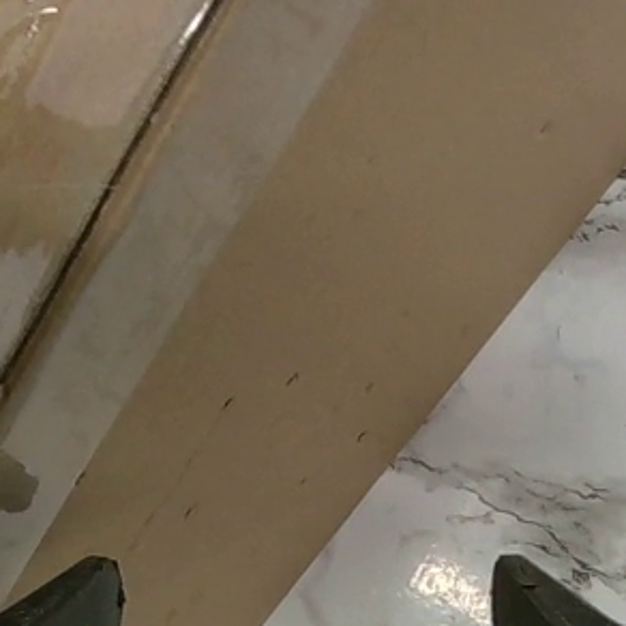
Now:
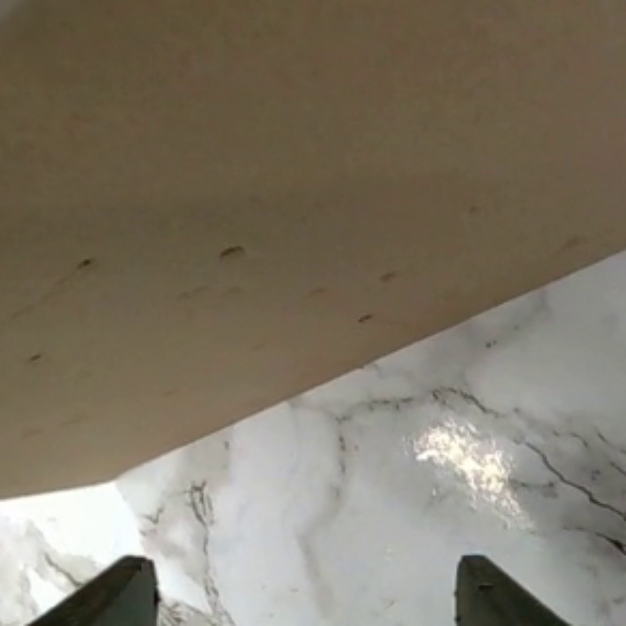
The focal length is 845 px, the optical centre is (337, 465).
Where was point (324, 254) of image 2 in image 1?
[337, 368]
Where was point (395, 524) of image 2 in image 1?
[376, 566]
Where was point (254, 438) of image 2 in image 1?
hidden
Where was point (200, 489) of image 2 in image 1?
hidden
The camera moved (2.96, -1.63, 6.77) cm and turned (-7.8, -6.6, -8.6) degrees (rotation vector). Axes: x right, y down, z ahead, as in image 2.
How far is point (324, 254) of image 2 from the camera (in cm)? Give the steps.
Same point in image 1: (337, 368)
Lens distortion: small
Corrected for the turn = (337, 368) rotated by (7.8, 6.6, 8.6) degrees = (460, 257)
Shift in x = 460 - 324 = 136 px
Pixels from centre = 460 - 337 = 123 px
Depth = (focal length * move right - pixels from centre * move ahead) / shift = (845 * 2.96 - 123 * 6.77) / 136 = (2501.2 - 832.71) / 136 = 1668.49 / 136 = 12.3 cm
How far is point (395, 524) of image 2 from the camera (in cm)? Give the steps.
Same point in image 1: (376, 566)
Lens distortion: small
Corrected for the turn = (376, 566) rotated by (7.8, 6.6, 8.6) degrees = (467, 463)
Shift in x = 467 - 395 = 72 px
Pixels from centre = 467 - 337 = 130 px
Depth = (focal length * move right - pixels from centre * move ahead) / shift = (845 * 2.96 - 130 * 6.77) / 72 = (2501.2 - 880.1) / 72 = 1621.1 / 72 = 22.5 cm
